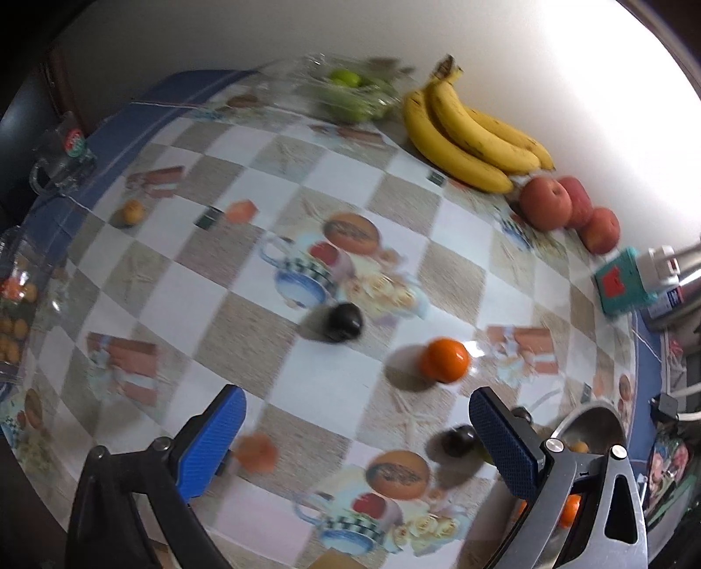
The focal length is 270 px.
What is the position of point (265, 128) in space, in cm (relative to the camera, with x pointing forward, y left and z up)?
(26.4, 10.9, 22.0)

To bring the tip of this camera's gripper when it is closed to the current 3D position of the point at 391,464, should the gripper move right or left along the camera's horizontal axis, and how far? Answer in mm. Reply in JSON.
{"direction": "right", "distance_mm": 27}

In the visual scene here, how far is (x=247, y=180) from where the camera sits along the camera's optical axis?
234 millimetres

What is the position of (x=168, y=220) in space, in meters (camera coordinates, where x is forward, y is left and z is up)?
(0.207, 0.184, 0.085)

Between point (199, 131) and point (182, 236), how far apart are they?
0.566 ft

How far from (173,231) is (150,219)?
4.1cm

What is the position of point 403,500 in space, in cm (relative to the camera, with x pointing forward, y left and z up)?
(16.4, -3.7, -14.7)

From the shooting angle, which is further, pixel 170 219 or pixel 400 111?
pixel 400 111

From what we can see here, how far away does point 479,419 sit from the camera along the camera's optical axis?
0.318 feet

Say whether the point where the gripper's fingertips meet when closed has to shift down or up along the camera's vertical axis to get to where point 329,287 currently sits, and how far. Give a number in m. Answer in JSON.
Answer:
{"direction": "up", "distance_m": 0.051}

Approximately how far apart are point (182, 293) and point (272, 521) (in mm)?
192

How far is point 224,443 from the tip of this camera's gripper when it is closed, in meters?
0.070

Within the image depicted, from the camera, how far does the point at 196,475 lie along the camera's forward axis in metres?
0.061

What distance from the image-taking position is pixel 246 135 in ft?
0.837

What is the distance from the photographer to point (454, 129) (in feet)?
0.795

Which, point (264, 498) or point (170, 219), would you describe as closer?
point (264, 498)

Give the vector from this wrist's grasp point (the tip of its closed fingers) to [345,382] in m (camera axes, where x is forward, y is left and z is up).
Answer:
(0.059, 0.007, -0.019)

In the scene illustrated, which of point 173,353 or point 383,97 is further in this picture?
point 383,97

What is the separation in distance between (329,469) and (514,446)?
138mm

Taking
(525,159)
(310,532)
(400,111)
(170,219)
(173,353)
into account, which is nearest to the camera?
(310,532)

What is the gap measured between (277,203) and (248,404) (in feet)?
0.576

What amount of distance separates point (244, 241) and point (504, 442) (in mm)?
227

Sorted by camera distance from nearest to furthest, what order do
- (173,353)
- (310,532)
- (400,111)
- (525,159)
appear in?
(310,532), (173,353), (525,159), (400,111)

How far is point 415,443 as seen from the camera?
0.182 meters

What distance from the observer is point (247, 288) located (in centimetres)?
20.0

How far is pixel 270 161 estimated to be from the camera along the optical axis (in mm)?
246

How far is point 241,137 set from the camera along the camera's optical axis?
0.830 feet
